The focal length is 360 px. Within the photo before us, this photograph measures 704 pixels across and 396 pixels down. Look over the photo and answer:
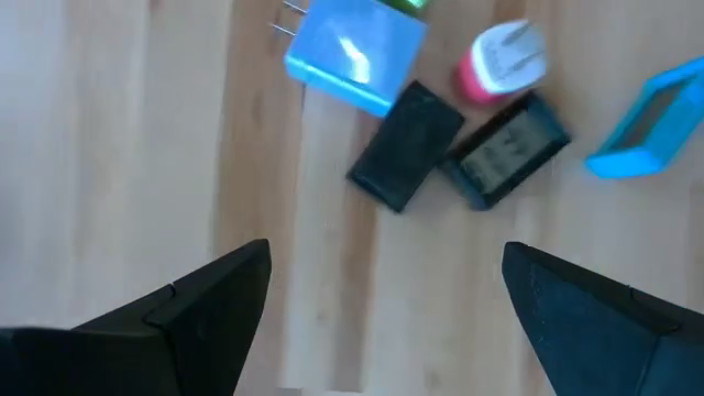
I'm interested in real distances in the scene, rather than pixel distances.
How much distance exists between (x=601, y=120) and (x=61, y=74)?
29.6 centimetres

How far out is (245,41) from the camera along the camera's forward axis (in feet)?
0.63

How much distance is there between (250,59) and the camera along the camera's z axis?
0.626 ft

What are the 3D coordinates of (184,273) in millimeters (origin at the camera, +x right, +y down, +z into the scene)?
(-90, 39, 189)

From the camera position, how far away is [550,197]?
0.653ft

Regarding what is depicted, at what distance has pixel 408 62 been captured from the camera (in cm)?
16.8

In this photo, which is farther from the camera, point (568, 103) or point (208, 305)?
point (568, 103)

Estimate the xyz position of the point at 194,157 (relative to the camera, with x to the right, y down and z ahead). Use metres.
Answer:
(-0.085, -0.023, 0.189)

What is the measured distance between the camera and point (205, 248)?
0.621 ft

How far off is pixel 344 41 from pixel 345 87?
2.1cm

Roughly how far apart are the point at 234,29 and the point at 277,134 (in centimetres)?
6.1

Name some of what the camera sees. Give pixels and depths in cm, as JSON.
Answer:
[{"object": "blue plug block", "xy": [354, 55], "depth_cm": 16.6}]

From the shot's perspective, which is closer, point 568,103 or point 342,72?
point 342,72

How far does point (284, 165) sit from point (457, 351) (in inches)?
5.47

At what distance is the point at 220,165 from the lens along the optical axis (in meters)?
0.19

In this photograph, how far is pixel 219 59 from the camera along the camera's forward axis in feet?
0.62

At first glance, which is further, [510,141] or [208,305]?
[510,141]

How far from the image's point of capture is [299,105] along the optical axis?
19.2 centimetres
